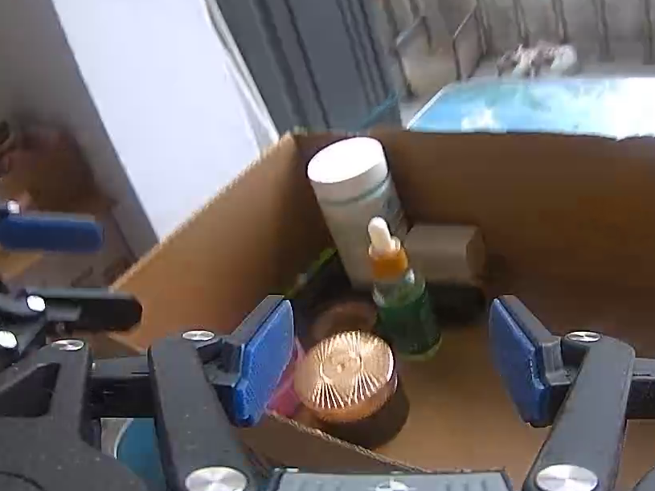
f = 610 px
Which border of the image, right or left, is farther from the box located at column 608, row 235? left
Printing this photo line by line beginning at the top, would the white lid located at column 350, row 166 start printing later than the round ribbed gold lid located at column 345, row 377? no
